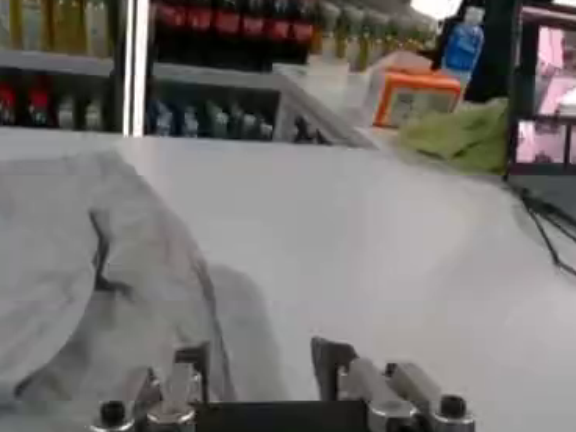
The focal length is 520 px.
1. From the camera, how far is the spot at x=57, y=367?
About 292 millimeters
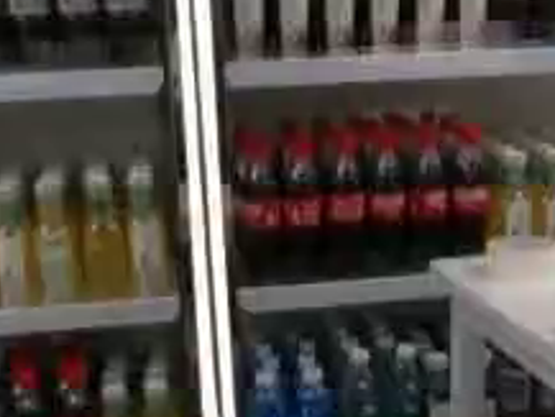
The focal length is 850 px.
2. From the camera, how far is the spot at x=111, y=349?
About 1542 millimeters
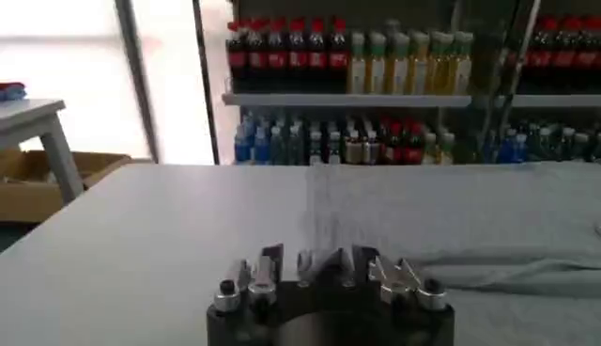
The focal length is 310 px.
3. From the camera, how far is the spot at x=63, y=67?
About 1777 millimeters
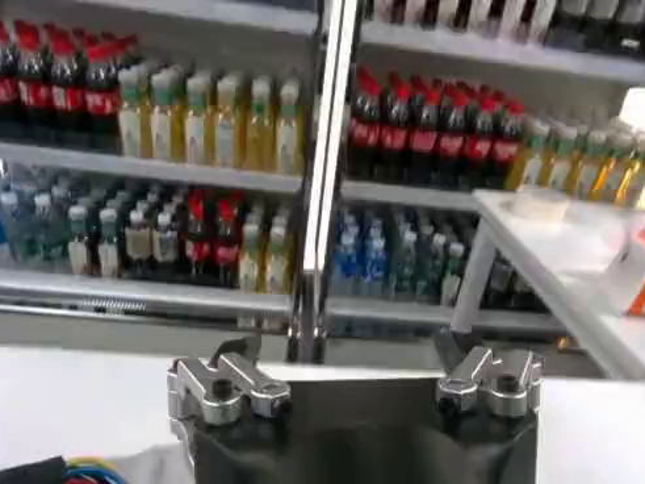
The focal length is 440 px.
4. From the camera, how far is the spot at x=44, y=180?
About 1198 millimeters
